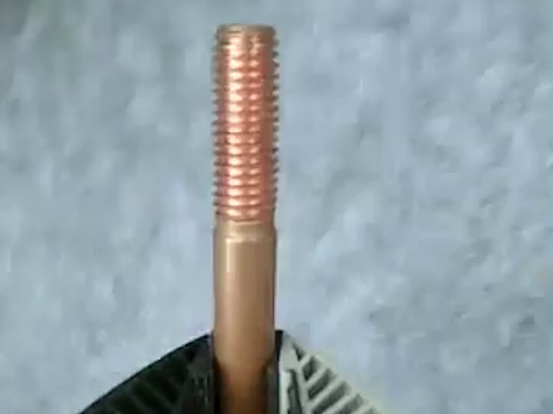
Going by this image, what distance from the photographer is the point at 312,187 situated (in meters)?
0.186

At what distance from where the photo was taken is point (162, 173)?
0.603 feet

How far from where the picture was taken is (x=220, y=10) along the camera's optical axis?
0.170m

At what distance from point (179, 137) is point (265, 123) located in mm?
74

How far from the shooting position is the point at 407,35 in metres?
0.172

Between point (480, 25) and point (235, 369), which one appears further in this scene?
point (480, 25)

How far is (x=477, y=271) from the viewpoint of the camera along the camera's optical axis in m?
0.193

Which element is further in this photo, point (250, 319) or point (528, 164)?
point (528, 164)

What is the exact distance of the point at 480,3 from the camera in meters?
0.169

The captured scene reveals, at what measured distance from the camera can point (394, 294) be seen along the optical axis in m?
0.197

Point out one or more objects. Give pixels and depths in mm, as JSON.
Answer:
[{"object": "copper bolt", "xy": [243, 201], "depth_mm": 112}]

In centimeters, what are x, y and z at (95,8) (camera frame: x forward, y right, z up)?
(17.0, -4.3, 4.7)

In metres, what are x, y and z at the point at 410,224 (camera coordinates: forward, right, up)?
(0.189, 0.036, -0.005)

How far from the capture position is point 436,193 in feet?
0.610

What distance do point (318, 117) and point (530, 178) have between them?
5.7 cm

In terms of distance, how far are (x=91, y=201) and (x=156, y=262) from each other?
0.95 inches

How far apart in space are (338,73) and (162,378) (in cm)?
9.3

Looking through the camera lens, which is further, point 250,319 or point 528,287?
point 528,287
